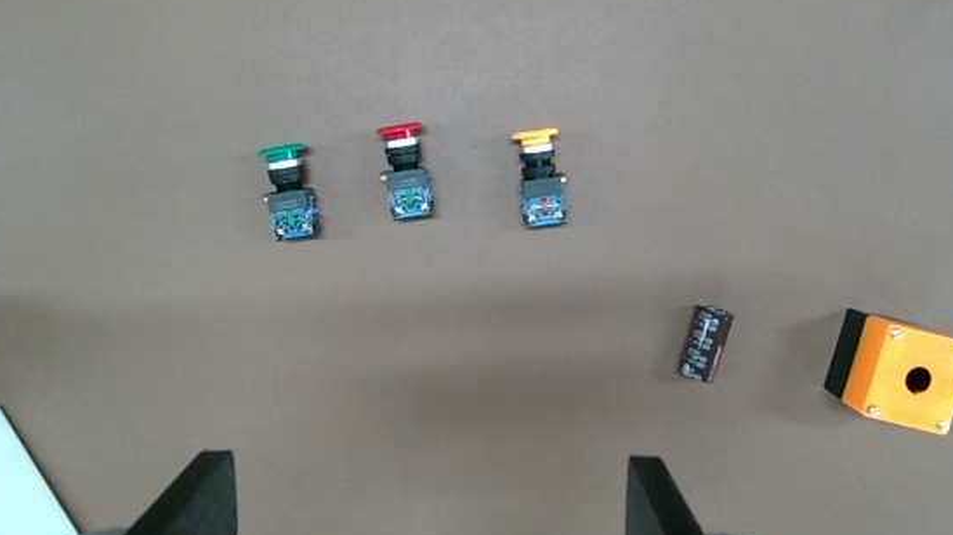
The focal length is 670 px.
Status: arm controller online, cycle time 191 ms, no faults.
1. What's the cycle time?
191 ms
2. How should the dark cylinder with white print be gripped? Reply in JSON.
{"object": "dark cylinder with white print", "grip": "close the jaws across its narrow width, on the long sides", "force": "gentle", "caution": "it may roll, and if it is a capacitor it may hold charge, so avoid bridging its terminals"}
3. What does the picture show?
A gripper's view of a grey-brown surface with three push-button switches, a dark cylindrical component and an orange box with a hole in it.
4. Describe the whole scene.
Three push-button switches with green, red and yellow caps lie in a row on a plain grey-brown surface. To the lower right are a dark cylinder with white print and an orange box with a black base, partly cut off by the edge. Two dark gripper fingers show at the bottom, and a pale flat object is in the lower left corner.
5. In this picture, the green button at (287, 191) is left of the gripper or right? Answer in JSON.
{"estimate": "left"}
